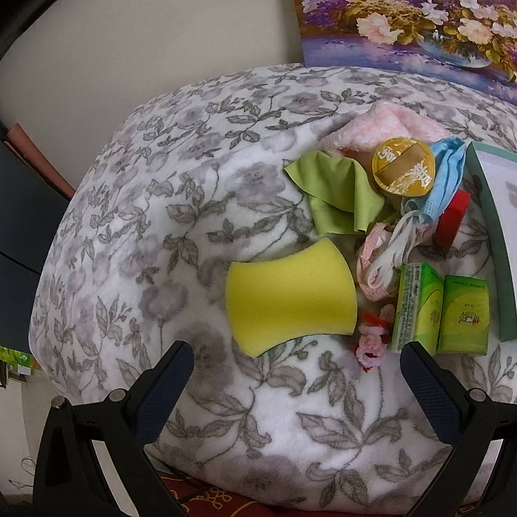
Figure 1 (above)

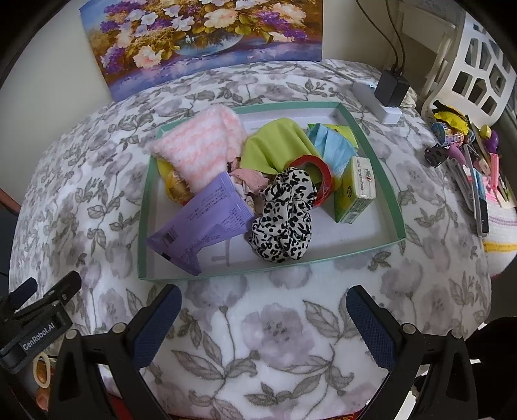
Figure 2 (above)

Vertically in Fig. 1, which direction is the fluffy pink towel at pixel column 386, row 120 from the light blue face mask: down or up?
up

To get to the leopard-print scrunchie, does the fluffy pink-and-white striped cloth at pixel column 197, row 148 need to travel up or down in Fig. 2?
down

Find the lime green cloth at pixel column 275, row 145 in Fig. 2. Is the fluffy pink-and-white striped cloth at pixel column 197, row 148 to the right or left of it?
left

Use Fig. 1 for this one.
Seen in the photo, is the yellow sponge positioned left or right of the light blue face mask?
left

